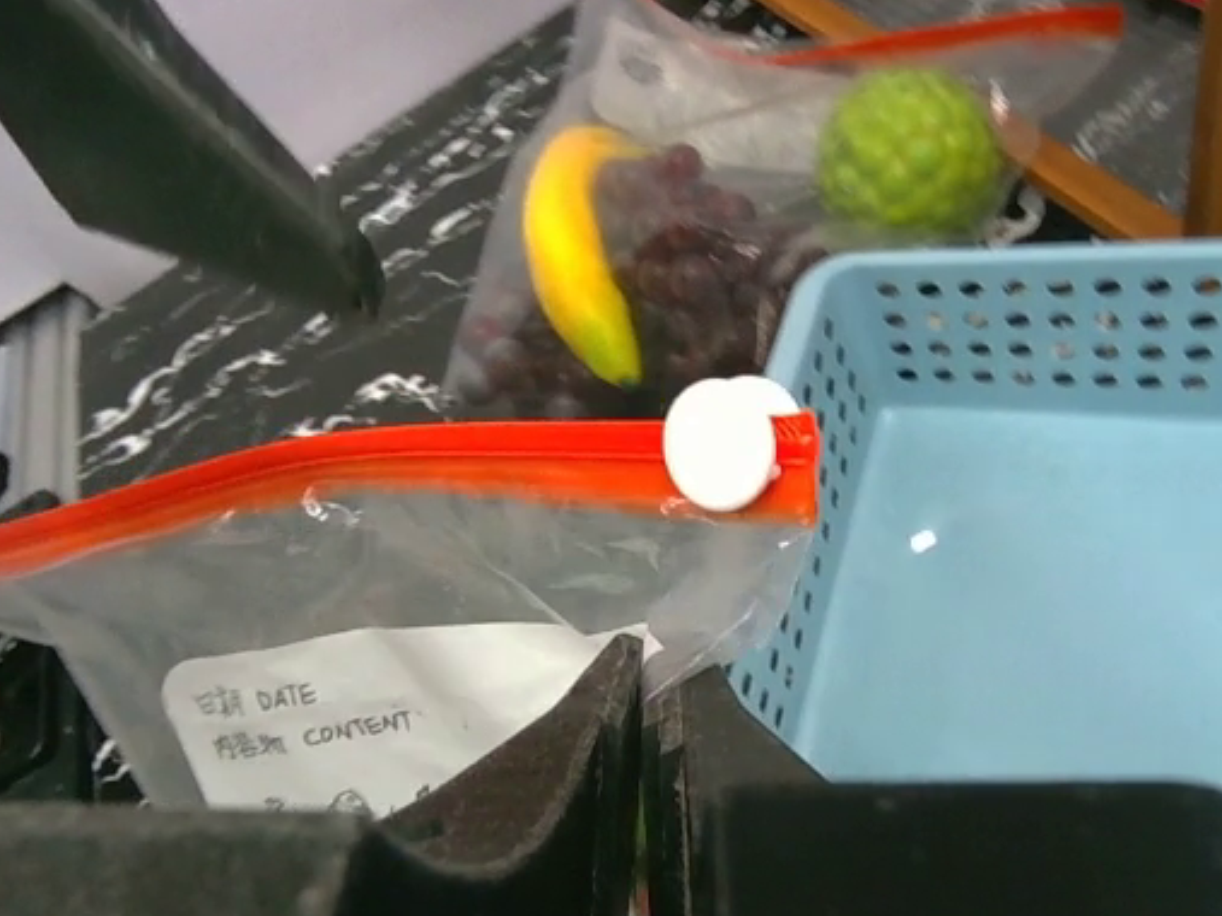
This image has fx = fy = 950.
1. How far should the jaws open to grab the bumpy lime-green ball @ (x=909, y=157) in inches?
3.0 inches
